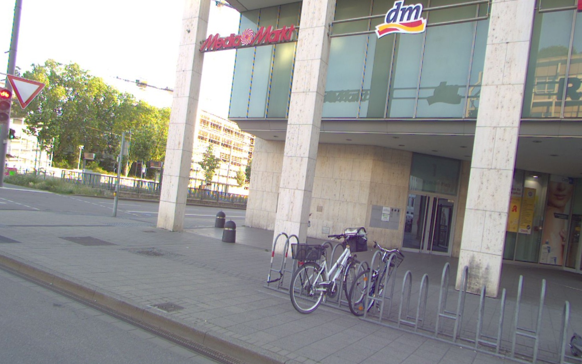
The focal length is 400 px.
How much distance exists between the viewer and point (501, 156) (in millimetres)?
8902

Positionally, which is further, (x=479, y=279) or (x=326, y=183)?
(x=326, y=183)

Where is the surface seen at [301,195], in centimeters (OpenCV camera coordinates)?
(28, 37, 1140)

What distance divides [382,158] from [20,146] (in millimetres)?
64824

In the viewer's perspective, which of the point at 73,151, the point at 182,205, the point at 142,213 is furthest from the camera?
the point at 73,151

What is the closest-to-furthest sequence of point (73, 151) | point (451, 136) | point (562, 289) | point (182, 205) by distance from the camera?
point (562, 289) → point (451, 136) → point (182, 205) → point (73, 151)

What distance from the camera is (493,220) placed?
886 centimetres

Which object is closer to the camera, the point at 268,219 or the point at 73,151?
the point at 268,219

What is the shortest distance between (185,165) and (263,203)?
5.75m

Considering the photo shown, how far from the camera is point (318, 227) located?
17736 millimetres

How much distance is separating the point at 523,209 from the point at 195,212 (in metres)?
20.1

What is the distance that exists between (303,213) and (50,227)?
7.28 metres

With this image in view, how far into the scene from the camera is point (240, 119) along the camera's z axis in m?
17.1

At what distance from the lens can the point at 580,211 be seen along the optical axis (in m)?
18.1

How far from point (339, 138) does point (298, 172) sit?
5.13m

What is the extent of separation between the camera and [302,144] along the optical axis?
37.8 feet

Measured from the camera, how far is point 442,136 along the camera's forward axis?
44.0 ft

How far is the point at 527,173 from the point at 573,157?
14.9 ft

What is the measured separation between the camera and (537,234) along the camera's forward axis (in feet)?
60.3

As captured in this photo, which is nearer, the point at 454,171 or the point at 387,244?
the point at 387,244

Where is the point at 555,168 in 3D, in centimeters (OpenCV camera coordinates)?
(1088, -52, 1659)

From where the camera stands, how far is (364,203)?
16908 millimetres

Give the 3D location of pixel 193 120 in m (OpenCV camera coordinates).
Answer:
(-3.51, -2.13, 14.35)
